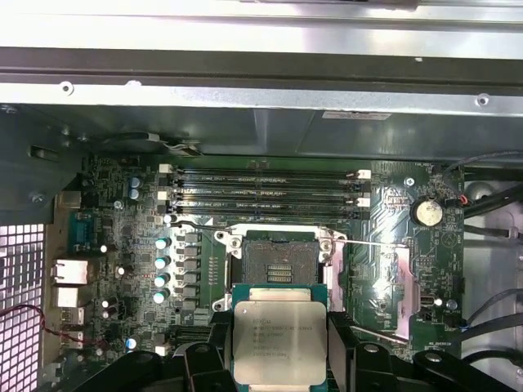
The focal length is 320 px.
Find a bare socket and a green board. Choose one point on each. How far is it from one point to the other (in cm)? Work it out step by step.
Bare socket: pixel (278, 261), depth ≈ 25.1 cm
Green board: pixel (118, 245), depth ≈ 25.7 cm
Difference in the image plane ≈ 12.7 cm
Depth difference = 25.7 − 25.1 = 0.6 cm
Total distance = √(difference in the image plane² + depth difference²) = √(12.7² + 0.6²) = 12.7 cm
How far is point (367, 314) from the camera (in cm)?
25.2
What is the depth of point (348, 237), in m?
0.253
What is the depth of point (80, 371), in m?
0.247
